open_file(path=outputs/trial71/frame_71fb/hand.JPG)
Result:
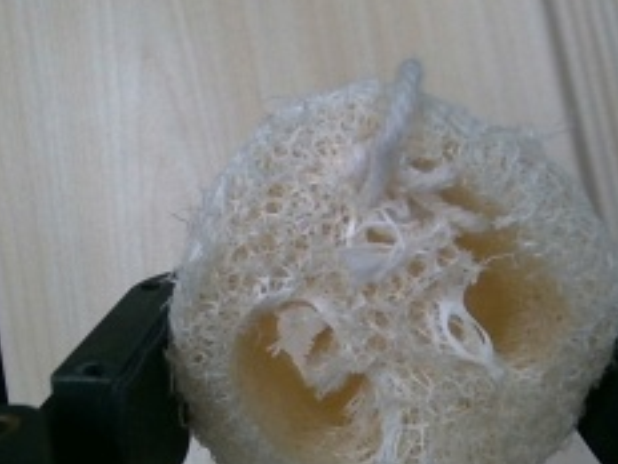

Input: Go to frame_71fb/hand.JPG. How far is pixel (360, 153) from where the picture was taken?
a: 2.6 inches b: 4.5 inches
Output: a
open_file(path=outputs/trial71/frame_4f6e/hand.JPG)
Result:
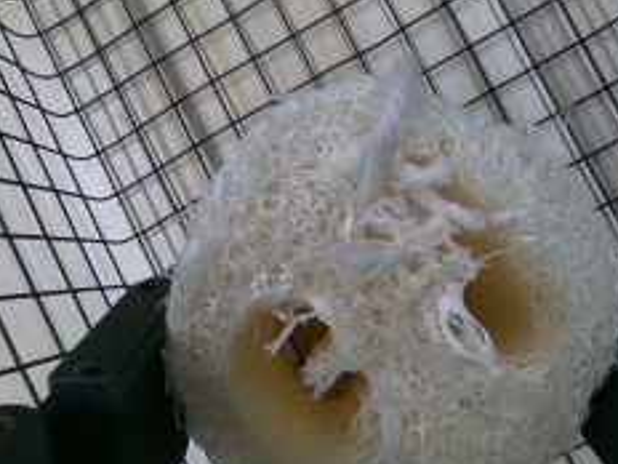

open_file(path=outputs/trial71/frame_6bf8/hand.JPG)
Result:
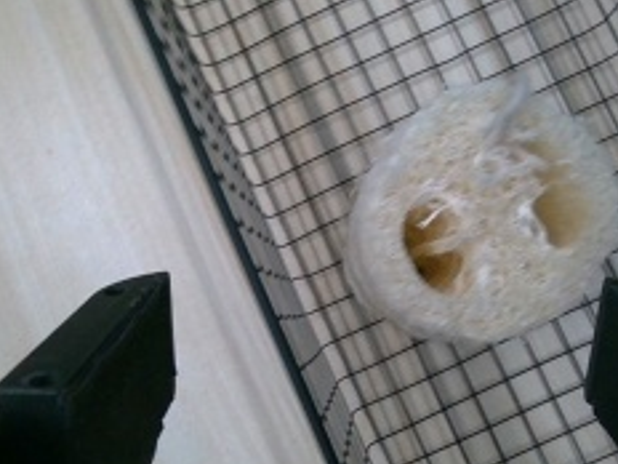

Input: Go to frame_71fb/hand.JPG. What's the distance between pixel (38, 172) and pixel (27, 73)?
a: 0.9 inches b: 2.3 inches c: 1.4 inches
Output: c
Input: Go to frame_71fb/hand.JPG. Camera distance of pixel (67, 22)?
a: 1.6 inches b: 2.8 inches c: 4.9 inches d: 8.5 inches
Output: d
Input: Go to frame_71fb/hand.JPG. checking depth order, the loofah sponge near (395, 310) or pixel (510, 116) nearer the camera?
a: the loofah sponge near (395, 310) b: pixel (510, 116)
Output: a
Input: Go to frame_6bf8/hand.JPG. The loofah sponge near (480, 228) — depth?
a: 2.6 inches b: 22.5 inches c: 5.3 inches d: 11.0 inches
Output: c
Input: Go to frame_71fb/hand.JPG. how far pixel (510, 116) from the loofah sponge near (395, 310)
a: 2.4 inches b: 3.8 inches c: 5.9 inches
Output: c
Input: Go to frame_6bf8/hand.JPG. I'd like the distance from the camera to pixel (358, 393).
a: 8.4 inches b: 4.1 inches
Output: a
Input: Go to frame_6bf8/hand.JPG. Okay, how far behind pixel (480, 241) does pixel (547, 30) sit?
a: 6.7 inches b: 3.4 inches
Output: b
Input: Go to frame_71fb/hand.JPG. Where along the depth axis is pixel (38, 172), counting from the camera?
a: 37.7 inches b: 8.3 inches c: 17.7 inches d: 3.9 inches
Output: b
